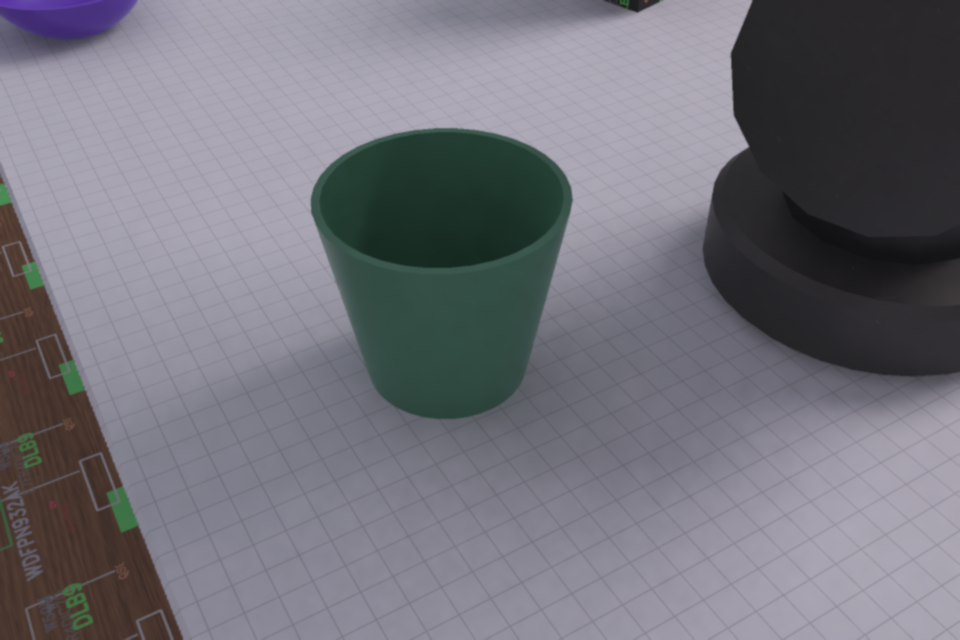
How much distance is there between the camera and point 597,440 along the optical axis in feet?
1.135

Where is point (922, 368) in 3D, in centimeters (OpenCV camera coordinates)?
(16.5, 1.8, 36.2)

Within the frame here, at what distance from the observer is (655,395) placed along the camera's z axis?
36.3 centimetres

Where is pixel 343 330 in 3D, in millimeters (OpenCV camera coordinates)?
(-55, 4, 391)

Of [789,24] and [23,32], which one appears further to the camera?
[23,32]

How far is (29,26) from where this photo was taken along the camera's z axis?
1.874 ft

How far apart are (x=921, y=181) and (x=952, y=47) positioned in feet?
0.151

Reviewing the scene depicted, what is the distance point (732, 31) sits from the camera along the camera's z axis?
1.977ft

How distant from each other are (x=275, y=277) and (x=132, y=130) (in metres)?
0.158

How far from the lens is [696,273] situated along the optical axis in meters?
0.419

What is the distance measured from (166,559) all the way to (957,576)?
249mm

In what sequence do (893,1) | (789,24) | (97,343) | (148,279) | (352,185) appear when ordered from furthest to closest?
(148,279), (97,343), (352,185), (789,24), (893,1)

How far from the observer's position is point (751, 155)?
0.425m

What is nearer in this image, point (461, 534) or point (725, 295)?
point (461, 534)

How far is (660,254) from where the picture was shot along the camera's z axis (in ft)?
1.407

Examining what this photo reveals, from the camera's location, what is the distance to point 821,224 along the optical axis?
0.375 m

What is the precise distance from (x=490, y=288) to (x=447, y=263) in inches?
3.33
